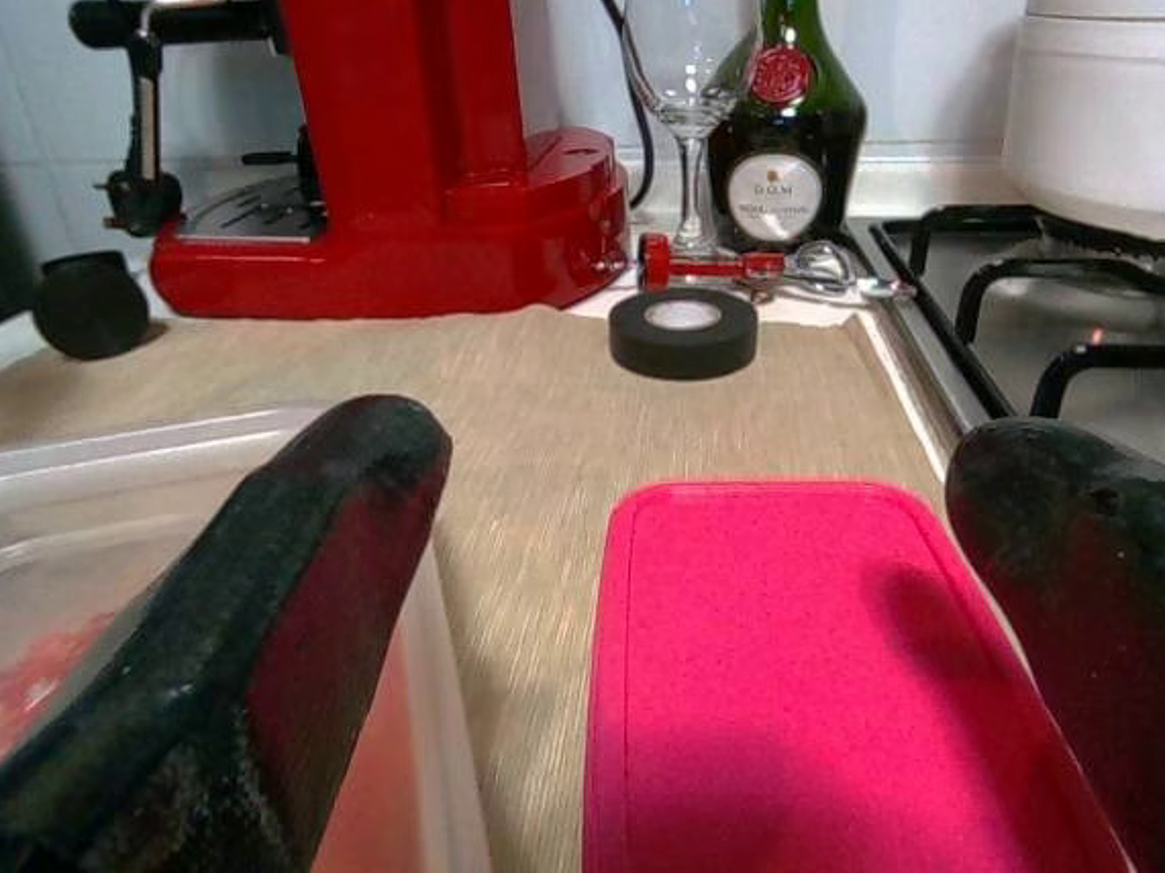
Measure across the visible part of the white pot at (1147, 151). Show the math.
Actual span ≈ 9.3 cm
Endpoints: (1145, 236), (1150, 24)
Apparent span = sqrt((1150 - 1145)^2 + (236 - 24)^2) = 212 px
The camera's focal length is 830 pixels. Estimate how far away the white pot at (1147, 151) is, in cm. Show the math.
Distance from the camera = focal length * actual span / apparent span = 830 * 9.3 / 212 = 36.4 cm
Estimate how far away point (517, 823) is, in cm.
16.7
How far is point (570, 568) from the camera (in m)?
0.24
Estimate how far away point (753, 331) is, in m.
0.37
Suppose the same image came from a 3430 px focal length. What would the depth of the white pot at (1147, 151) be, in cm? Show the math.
Distance from the camera = focal length * actual span / apparent span = 3430 * 9.3 / 212 = 150.5 cm
